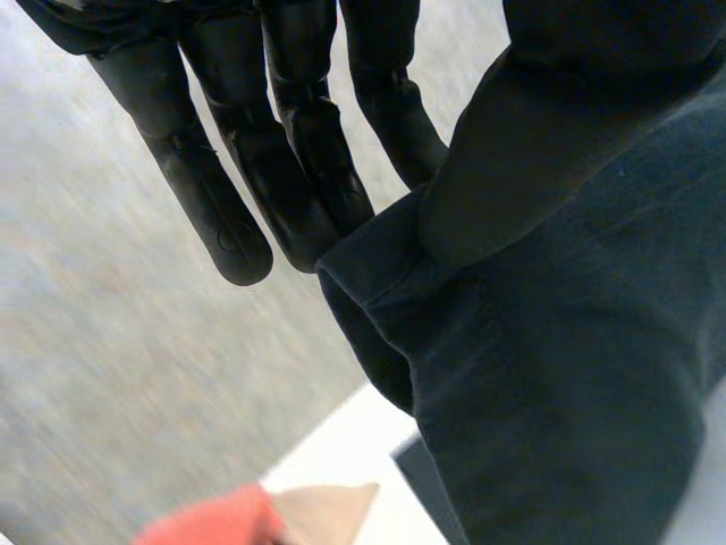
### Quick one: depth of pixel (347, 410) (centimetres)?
77.5

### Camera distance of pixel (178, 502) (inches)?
27.3

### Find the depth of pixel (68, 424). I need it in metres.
0.648

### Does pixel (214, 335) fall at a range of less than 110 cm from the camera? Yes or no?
Yes

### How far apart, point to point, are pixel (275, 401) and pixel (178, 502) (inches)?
8.2

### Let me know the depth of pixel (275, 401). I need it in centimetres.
74.9

